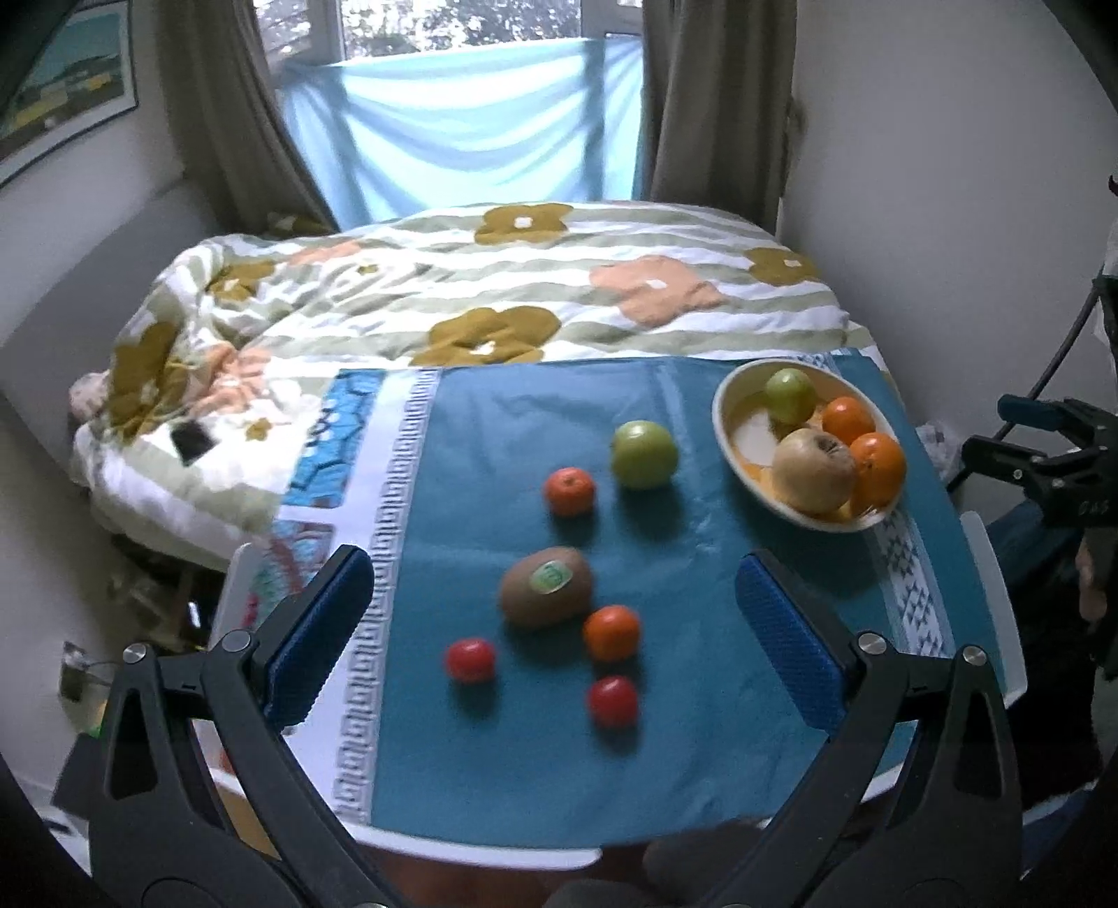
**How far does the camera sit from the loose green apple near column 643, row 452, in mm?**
312 millimetres

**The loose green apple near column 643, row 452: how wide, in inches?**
2.1 inches

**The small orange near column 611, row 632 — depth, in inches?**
9.3 inches

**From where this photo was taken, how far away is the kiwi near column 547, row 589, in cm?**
25.2 centimetres

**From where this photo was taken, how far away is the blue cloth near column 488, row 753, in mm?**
208 millimetres

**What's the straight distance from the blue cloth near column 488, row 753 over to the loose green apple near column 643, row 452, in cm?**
23.7 centimetres

